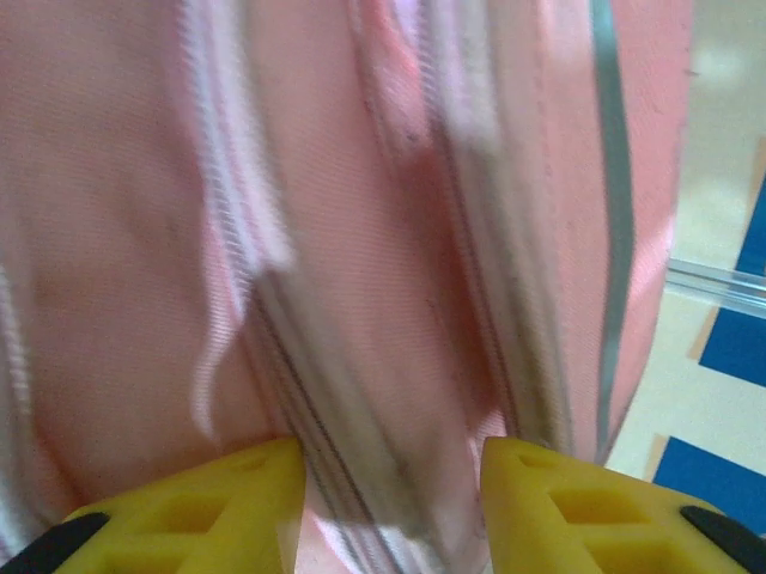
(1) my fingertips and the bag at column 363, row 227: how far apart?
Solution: The bag at column 363, row 227 is 0.047m away.
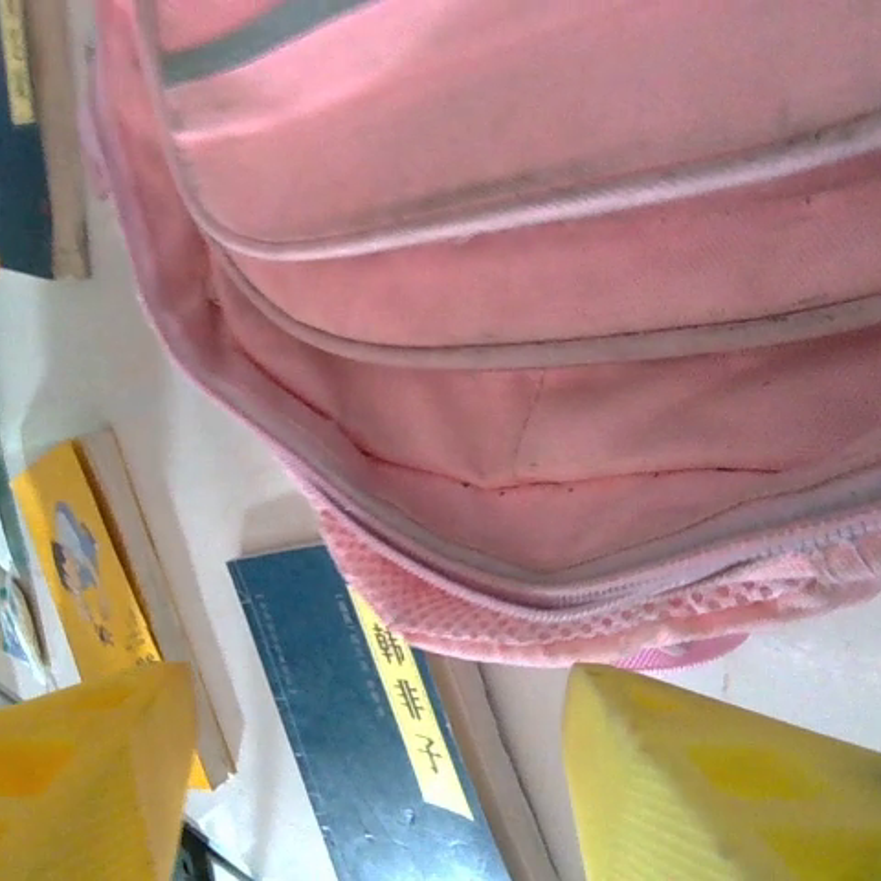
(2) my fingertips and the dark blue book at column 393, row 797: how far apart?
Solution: The dark blue book at column 393, row 797 is 0.235m away.
